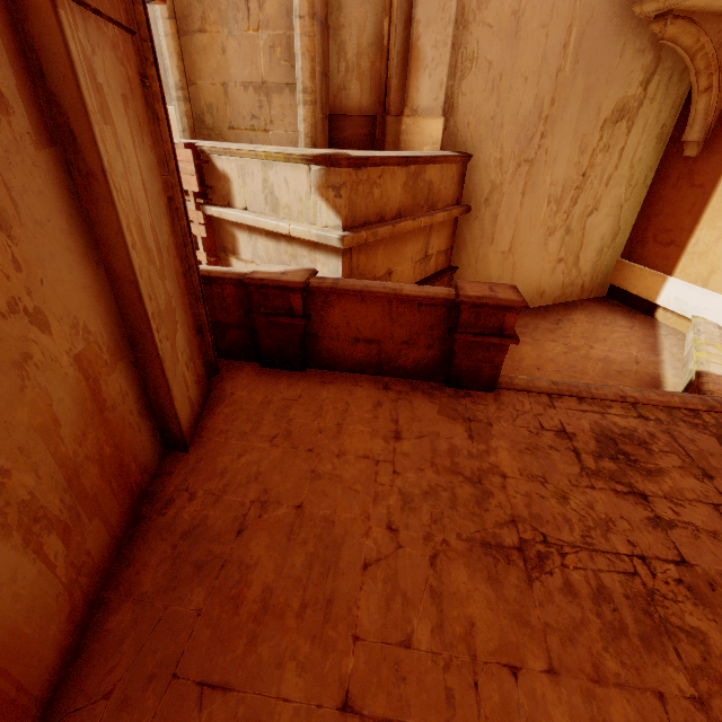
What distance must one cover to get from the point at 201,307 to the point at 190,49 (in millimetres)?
5537

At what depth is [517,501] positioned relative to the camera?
3.08 metres

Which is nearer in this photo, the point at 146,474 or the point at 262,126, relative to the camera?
the point at 146,474

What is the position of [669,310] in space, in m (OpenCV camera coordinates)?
(6.35, -1.03, 7.43)

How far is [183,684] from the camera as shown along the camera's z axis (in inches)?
77.8

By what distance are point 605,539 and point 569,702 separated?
48.1 inches

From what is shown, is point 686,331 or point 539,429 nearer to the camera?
point 539,429

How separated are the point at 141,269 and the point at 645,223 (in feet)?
31.2

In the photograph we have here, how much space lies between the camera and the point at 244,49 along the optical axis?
6.15 metres

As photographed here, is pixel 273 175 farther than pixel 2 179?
Yes

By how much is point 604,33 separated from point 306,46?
16.5 ft

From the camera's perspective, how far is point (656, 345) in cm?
691

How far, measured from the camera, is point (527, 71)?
6.26 m

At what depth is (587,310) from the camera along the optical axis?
835cm

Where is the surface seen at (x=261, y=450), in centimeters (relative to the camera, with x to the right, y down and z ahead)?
(-95, 86, 345)

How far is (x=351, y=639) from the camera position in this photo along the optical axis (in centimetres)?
219

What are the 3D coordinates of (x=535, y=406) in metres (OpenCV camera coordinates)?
(2.03, 0.53, 4.20)

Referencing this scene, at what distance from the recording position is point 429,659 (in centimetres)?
212

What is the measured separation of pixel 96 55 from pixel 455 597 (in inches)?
158

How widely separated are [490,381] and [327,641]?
123 inches

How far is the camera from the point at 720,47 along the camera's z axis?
227 inches

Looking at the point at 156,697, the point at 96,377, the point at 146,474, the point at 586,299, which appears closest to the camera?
the point at 156,697

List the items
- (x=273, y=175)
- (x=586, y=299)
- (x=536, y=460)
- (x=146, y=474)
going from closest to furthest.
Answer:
(x=146, y=474), (x=536, y=460), (x=273, y=175), (x=586, y=299)
